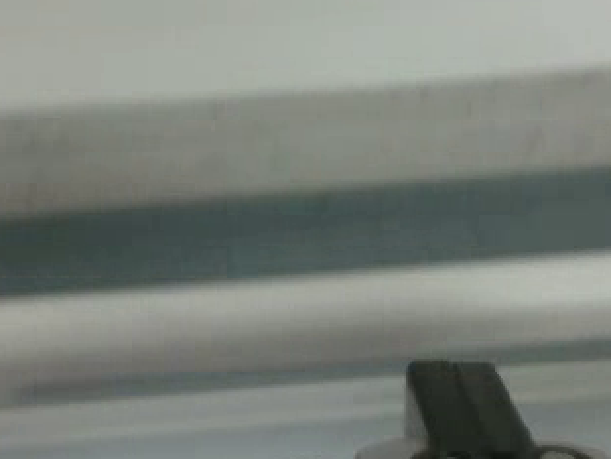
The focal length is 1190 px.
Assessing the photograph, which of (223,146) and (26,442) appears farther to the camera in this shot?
(26,442)

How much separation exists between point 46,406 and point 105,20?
0.885 feet

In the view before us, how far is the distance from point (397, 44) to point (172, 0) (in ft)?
0.186

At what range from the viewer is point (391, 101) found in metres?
0.294

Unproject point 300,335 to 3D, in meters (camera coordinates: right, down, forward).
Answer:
(-0.001, 0.026, 0.287)

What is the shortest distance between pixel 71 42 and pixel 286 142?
0.196 ft

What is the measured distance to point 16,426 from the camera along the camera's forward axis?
1.743ft

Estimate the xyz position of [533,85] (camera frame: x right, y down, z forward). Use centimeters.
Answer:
(5.6, -3.5, 29.4)

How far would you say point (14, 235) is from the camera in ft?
1.143

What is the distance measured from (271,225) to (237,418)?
206 mm

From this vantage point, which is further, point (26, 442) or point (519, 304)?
point (26, 442)

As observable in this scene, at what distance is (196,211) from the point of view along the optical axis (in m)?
0.348

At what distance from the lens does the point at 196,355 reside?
0.943 ft

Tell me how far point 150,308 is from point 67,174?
0.049 metres

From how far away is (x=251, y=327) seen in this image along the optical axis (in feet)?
0.938

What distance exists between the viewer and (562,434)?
55.7 centimetres

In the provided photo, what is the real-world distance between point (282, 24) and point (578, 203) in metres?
0.126

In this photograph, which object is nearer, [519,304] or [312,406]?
[519,304]

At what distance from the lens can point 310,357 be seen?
293 mm

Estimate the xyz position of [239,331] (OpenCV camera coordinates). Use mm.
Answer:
(-16, 25, 286)

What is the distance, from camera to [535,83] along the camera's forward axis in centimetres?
29.4
